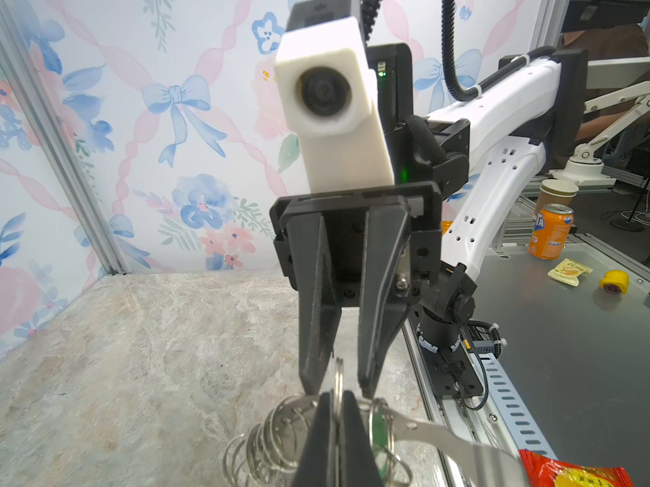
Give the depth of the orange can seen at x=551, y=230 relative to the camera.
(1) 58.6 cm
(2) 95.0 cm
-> 1
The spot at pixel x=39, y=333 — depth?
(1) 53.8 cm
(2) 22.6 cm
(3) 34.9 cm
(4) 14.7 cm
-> 1
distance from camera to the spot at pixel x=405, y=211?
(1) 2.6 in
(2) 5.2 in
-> 2
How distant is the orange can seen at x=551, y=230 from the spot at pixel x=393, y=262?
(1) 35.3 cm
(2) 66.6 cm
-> 2
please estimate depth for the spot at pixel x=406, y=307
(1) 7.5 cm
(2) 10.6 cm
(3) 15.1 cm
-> 3
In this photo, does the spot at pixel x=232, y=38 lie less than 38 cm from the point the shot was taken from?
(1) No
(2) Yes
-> 1
